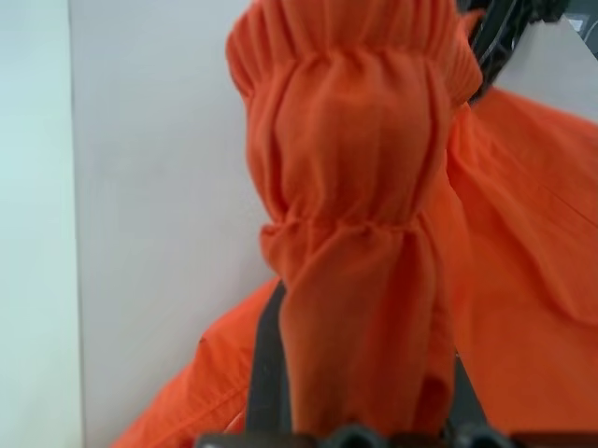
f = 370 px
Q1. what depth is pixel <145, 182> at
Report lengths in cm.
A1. About 28.4 cm

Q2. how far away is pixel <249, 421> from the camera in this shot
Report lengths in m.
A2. About 0.064 m

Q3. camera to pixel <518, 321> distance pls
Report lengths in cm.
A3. About 15.8 cm

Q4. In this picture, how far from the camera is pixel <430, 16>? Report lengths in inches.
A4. About 2.6 in

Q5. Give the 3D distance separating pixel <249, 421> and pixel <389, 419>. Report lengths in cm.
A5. About 2.6 cm

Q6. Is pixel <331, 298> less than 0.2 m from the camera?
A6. Yes

